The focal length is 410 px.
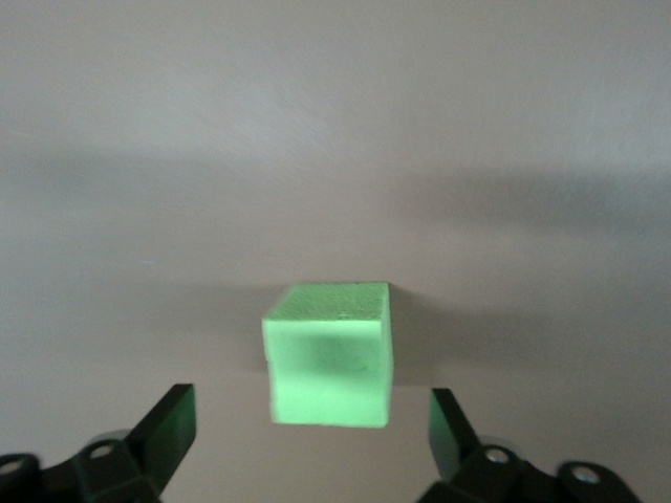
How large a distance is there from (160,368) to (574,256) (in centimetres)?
28.4

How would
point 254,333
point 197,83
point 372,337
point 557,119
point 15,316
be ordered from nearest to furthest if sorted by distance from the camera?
point 372,337, point 557,119, point 197,83, point 254,333, point 15,316

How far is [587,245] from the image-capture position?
0.760 feet

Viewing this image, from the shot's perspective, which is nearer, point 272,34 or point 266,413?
point 272,34

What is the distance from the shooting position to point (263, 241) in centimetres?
26.0

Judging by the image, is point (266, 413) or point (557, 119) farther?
point (266, 413)

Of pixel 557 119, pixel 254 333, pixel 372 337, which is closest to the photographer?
pixel 372 337

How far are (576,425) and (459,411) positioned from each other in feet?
0.588

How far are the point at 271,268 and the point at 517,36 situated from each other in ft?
0.633

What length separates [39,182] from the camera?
274 mm

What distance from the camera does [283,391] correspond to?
213 mm

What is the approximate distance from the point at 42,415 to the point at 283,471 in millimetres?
199

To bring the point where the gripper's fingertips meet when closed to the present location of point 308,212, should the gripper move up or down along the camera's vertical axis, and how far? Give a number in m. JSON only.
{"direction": "up", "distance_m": 0.089}

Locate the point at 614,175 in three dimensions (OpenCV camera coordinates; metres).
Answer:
(0.152, -0.044, 0.221)

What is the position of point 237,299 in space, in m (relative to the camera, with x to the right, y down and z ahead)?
(-0.068, 0.029, 0.272)

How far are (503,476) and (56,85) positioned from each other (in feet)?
1.038

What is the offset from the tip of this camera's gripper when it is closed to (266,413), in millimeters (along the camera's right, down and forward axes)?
(-41, 50, 125)

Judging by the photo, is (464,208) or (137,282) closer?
(464,208)

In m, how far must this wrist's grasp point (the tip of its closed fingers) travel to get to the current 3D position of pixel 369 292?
0.087

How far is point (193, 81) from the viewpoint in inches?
9.59

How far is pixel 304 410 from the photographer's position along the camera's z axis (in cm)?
21.3

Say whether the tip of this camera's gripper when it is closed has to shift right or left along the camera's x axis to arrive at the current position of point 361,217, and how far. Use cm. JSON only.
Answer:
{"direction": "right", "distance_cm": 2.4}

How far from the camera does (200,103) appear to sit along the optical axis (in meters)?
0.246

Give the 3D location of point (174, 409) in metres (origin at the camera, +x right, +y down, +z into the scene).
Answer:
(-0.053, 0.050, 0.131)

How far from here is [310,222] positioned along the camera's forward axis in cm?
25.3

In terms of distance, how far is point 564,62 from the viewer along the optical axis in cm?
21.3

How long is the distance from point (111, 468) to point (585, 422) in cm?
27.0
